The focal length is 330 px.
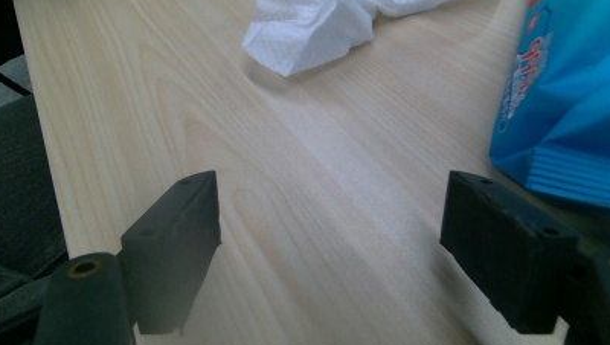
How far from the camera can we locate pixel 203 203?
85 mm

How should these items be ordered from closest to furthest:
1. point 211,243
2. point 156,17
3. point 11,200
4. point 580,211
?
point 211,243, point 580,211, point 156,17, point 11,200

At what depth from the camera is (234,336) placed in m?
0.11

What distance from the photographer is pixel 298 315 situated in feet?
0.36

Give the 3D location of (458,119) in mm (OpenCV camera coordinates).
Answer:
(64, -22, 139)

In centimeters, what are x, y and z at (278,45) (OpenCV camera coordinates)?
(-1.3, -6.2, 16.0)

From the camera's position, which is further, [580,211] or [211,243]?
[580,211]

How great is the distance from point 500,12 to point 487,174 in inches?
3.83

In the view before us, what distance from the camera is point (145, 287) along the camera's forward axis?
0.07 meters

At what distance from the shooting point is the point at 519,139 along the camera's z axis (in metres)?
0.10

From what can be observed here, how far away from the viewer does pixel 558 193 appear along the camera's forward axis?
0.08 metres

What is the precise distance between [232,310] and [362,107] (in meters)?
0.10

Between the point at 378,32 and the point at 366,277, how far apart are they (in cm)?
12.8

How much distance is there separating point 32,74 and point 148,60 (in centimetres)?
8.5

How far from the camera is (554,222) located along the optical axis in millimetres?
66

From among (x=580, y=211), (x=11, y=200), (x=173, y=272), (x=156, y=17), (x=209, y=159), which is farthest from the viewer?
(x=11, y=200)

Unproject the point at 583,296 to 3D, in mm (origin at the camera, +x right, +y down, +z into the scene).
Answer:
(50, 22, 59)

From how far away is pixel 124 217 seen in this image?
14.3 centimetres

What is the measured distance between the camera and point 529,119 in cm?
10.0

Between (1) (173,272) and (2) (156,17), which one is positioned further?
(2) (156,17)

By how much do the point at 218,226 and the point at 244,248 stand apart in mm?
33

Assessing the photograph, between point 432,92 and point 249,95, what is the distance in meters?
0.09

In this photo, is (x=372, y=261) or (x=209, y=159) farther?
(x=209, y=159)
